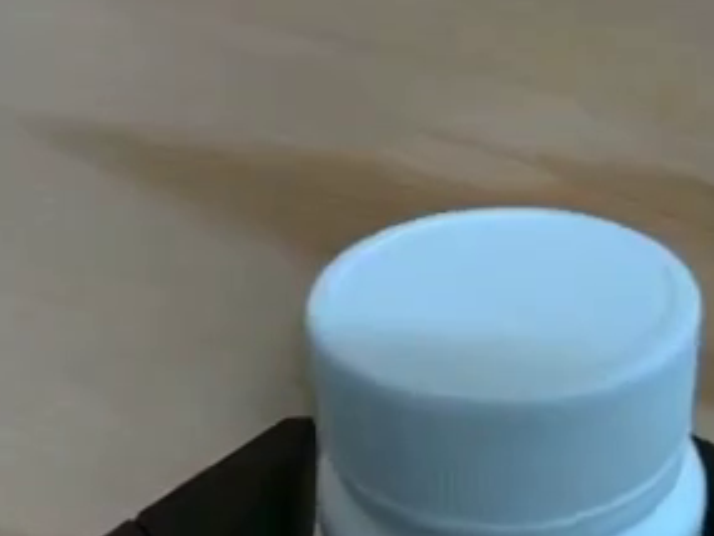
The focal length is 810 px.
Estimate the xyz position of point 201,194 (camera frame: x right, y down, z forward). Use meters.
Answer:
(-0.020, -0.010, 0.111)

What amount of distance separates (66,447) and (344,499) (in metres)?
0.074

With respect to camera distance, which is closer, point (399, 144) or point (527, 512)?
point (527, 512)

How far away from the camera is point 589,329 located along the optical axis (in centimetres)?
7.5

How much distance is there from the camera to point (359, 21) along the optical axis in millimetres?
96

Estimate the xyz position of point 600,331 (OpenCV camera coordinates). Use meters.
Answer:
(0.023, 0.006, 0.075)

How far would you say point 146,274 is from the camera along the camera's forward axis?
0.390 feet

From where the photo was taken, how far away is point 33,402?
0.445 feet

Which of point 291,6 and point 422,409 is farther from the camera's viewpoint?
point 291,6

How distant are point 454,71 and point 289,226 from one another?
31mm

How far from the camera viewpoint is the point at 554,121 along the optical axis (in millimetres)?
98

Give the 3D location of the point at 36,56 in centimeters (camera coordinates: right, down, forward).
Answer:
(-3.9, -2.6, 10.4)

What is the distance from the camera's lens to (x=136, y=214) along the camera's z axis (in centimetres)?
11.4

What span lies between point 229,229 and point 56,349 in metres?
0.038

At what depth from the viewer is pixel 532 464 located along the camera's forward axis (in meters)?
0.071

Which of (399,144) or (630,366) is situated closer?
(630,366)

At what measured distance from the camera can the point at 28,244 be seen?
119 mm

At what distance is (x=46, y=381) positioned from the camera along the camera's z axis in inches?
5.23

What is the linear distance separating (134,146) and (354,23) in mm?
34

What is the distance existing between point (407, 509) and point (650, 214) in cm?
5.1

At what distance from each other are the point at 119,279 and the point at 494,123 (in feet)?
0.192
